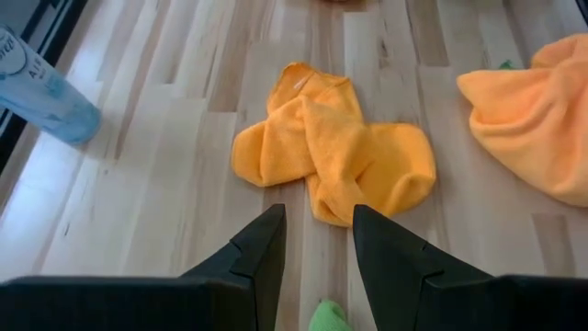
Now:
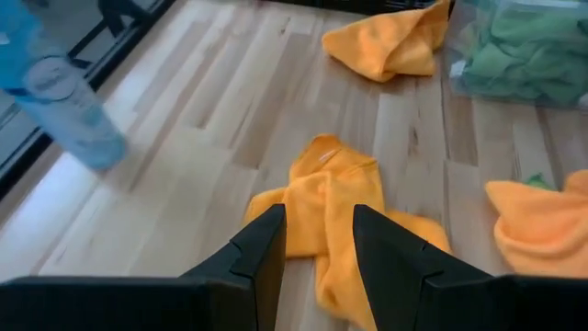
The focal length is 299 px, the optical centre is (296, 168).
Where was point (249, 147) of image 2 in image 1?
[222, 92]
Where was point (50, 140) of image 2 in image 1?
[21, 125]
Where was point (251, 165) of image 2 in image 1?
[228, 109]
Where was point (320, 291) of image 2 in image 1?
[315, 207]
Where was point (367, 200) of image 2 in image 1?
[346, 117]
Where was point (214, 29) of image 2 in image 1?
out of view
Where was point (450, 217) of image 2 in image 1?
[428, 118]
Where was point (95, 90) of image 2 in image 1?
[52, 65]
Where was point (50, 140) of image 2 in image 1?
[22, 125]
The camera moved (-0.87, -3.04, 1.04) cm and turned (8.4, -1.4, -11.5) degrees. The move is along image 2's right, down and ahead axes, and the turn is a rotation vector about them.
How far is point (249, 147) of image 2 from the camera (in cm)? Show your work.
Same point in image 1: (222, 92)
Lens distortion: small
With the camera's turn undone = (222, 92) rotated by (-8.4, 1.4, 11.5) degrees = (243, 125)
Disparity in y = 125 - 147 = -22 px
Pixels from centre = 125 - 168 = -43 px
Depth = (focal length * move down - pixels from centre * move ahead) / disparity = (299 * (-3.04) - (-43) * 1.04) / (-22) = (-908.96 - (-44.72)) / (-22) = -864.24 / (-22) = 39.3 cm
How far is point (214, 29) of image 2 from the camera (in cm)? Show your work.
Same point in image 1: out of view, so can't triangulate
Depth: about 52.4 cm
